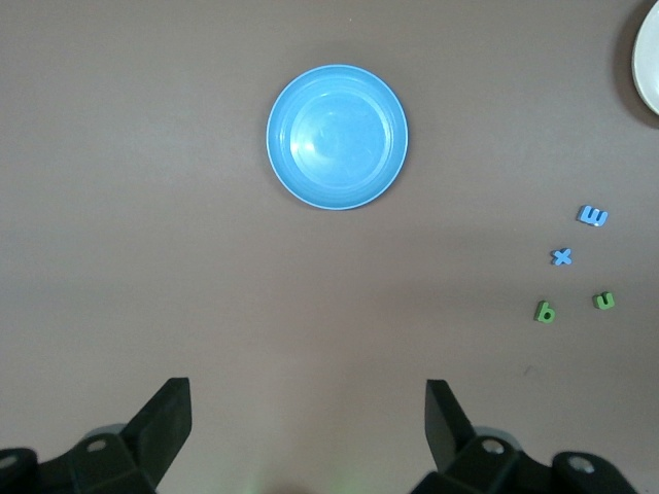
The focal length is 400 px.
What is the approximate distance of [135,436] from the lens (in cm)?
11.4

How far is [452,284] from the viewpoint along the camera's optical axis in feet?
2.03

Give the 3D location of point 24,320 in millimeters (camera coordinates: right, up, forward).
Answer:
(-498, -112, 638)

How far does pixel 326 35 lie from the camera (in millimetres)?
561

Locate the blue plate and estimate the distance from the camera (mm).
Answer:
(338, 138), 580 mm

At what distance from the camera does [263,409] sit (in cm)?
65.9

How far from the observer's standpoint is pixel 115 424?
667 mm

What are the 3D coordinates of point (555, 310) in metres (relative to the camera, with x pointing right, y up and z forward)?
(0.351, -0.093, 0.625)

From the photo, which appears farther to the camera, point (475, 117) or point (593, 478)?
point (475, 117)

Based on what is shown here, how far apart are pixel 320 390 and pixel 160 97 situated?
20.24 inches

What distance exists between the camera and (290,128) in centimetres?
57.4

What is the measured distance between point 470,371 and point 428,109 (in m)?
0.41

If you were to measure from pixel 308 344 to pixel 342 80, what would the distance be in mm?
400

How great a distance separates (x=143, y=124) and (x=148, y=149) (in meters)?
0.04

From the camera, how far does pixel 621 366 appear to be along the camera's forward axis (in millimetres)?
640

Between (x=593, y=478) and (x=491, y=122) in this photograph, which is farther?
(x=491, y=122)

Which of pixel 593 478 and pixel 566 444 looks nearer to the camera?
pixel 593 478

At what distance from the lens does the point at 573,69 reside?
1.853 ft
